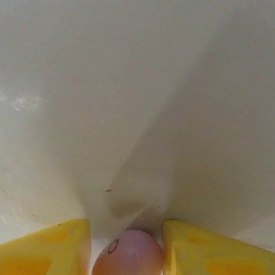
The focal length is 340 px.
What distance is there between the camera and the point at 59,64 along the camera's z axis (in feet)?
0.225

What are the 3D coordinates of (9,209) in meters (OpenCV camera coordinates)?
(-0.036, 0.020, 0.095)

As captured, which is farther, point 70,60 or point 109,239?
point 109,239

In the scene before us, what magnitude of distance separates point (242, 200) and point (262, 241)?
16mm

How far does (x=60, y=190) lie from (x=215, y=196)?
39 mm

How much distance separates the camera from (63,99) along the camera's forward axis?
7.3 cm

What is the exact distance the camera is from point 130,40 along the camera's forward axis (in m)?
0.064

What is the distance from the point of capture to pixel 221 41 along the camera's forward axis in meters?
0.063

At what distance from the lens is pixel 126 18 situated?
62mm

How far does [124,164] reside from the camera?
82mm

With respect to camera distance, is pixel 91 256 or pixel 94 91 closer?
pixel 94 91

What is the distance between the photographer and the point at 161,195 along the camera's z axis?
86 mm

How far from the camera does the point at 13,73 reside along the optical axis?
7.1cm

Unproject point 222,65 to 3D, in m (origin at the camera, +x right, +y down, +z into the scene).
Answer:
(0.016, -0.014, 0.066)

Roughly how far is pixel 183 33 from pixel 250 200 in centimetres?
4.5

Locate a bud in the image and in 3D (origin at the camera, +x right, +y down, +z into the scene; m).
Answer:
[128,262], at (-0.002, 0.031, 0.088)
